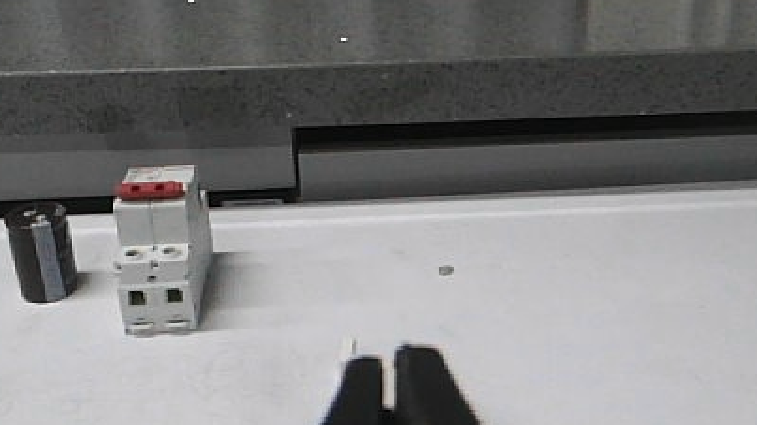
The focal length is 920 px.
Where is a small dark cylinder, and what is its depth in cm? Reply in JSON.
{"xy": [40, 239], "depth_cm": 47.5}
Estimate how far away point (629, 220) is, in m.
0.558
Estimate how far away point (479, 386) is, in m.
0.420
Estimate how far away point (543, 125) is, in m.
0.598
